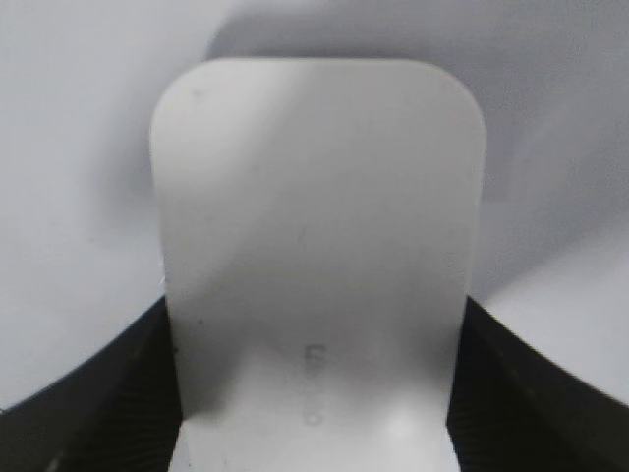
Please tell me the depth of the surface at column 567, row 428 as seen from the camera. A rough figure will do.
6 cm
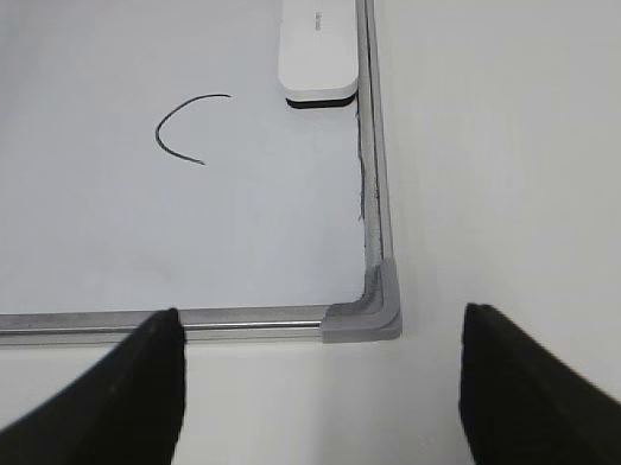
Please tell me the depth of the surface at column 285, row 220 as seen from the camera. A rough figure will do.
38 cm
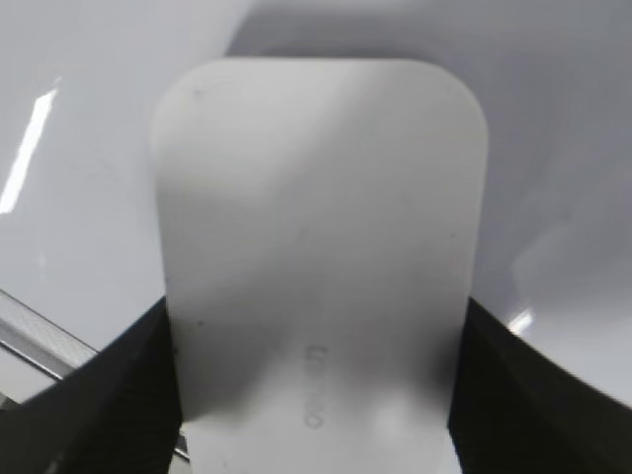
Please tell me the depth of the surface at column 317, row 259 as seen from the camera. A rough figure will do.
9 cm
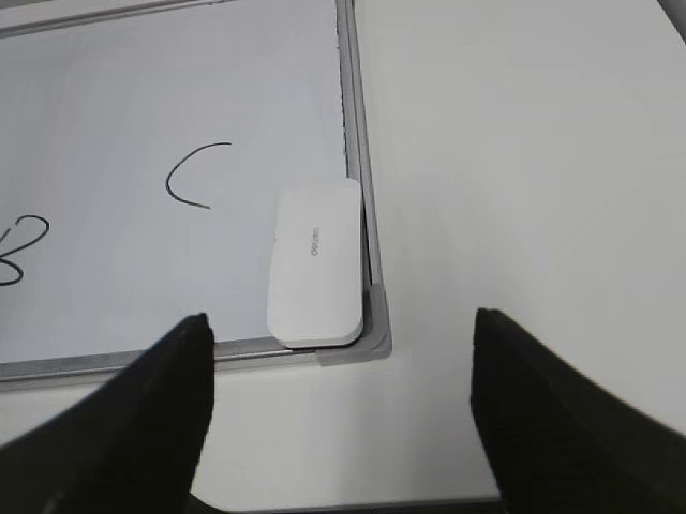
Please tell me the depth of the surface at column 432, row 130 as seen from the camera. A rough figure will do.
43 cm
